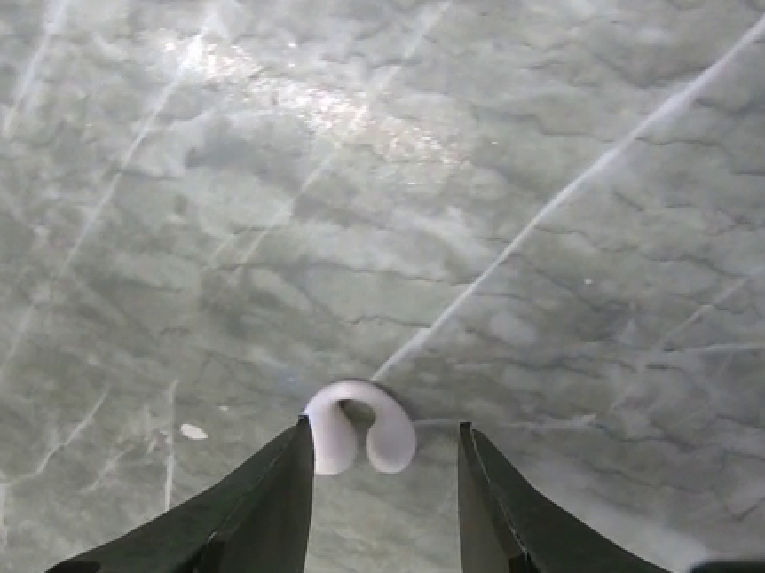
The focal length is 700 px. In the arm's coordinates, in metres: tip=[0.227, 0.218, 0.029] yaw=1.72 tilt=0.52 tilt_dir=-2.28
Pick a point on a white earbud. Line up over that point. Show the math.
White earbud: at (391, 440)
Spot straight below the gripper: (413, 401)
Error right in the image ≈ -0.004 m
Error up in the image ≈ -0.011 m
Image right, in the arm's axes = (cos(yaw), sin(yaw)) = (cos(1.72), sin(1.72)) = (-0.149, 0.989)
Image up, in the arm's axes = (-sin(yaw), cos(yaw)) = (-0.989, -0.149)
Move = error right × image right + error up × image up = -0.004 × (-0.149, 0.989) + (-0.011) × (-0.989, -0.149) = (0.011, -0.002) m
New position = tip + move = (0.227, 0.218) + (0.011, -0.002) = (0.238, 0.216) m
Length of the move = √(0.011² + (-0.002)²) = 0.011 m
Lined up to begin with (within 0.02 m)? 0.011 < 0.02, so yes
